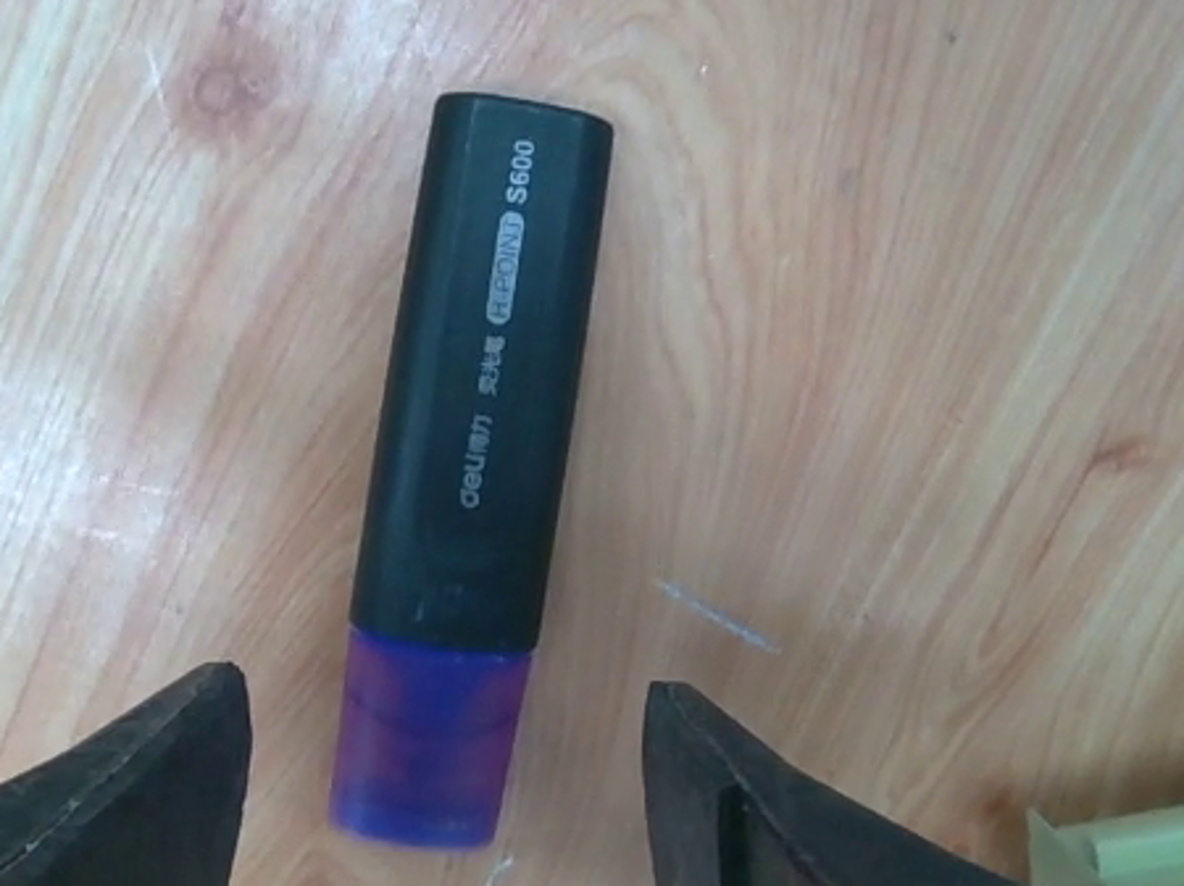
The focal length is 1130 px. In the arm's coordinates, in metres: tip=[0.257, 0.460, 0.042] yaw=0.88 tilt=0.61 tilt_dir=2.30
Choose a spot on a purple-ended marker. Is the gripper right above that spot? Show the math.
Purple-ended marker: pixel (501, 264)
Spot straight below the gripper: (436, 667)
Gap right in the image ≈ 0.010 m
Gap up in the image ≈ 0.055 m
Image right, in the arm's axes = (cos(yaw), sin(yaw)) = (cos(0.88), sin(0.88)) = (0.637, 0.771)
Image up, in the arm's axes = (-sin(yaw), cos(yaw)) = (-0.771, 0.637)
Move = gap right × image right + gap up × image up = 0.010 × (0.637, 0.771) + 0.055 × (-0.771, 0.637) = (-0.036, 0.043) m
Target = tip + move = (0.257, 0.460) + (-0.036, 0.043) = (0.221, 0.503) m
Distance to move = √((-0.036)² + 0.043²) = 0.056 m
Lined up (within 0.02 m)? 0.056 ≥ 0.02, so no
